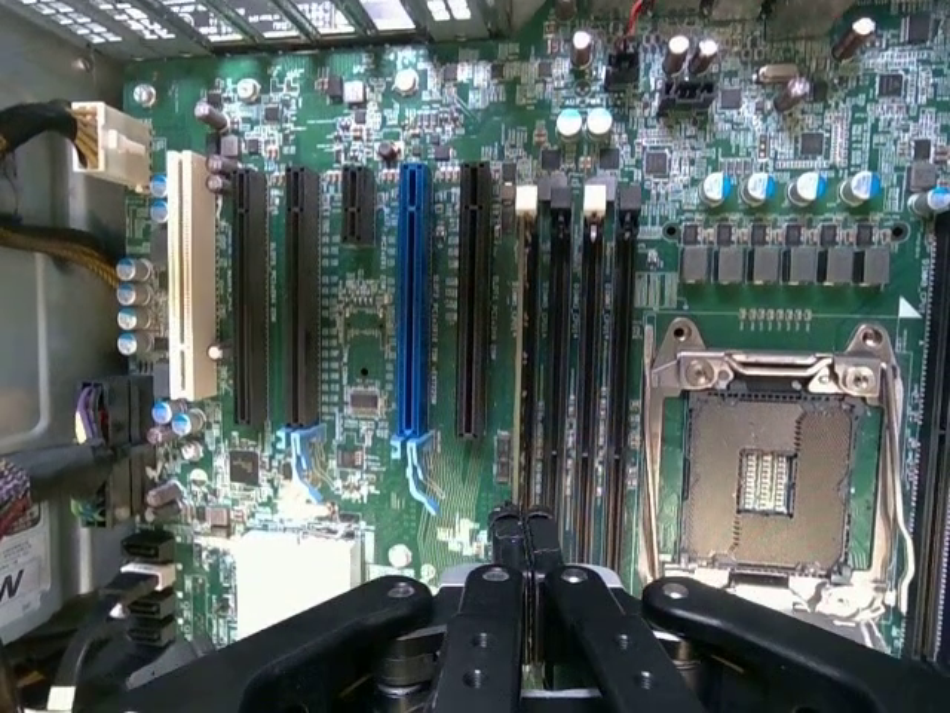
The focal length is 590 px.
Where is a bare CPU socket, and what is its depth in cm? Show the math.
Location: (763, 459)
Edges: (762, 568), (772, 396)
Size in the image = √((772 - 762)² + (568 - 396)²) = 172 px
Real size ≈ 5.6 cm
Distance = focal length × real size / size in the image = 590 × 5.6 / 172 = 19.2 cm
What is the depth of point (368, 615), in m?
0.094
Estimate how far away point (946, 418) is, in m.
0.174
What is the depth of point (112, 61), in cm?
21.4
